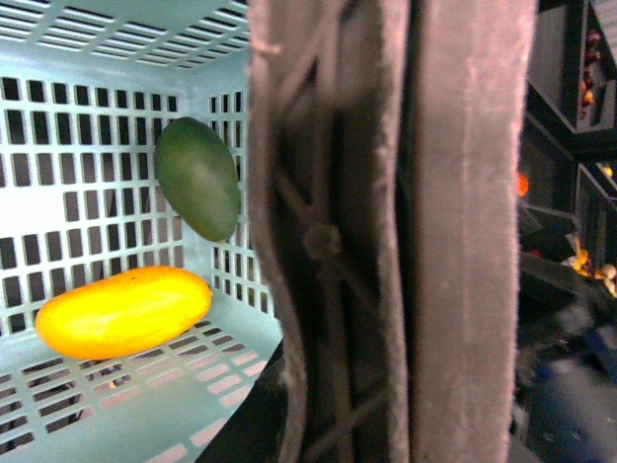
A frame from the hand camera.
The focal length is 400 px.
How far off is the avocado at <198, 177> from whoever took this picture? 27.9 cm
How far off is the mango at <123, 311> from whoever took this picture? 26.9 cm
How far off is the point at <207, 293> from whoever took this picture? 31.9 cm
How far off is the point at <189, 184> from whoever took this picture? 28.0 cm
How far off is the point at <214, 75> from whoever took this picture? 30.2 cm
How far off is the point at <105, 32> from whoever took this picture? 21.7 cm
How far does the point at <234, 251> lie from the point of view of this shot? 32.4 cm
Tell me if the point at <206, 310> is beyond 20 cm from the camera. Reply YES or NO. YES
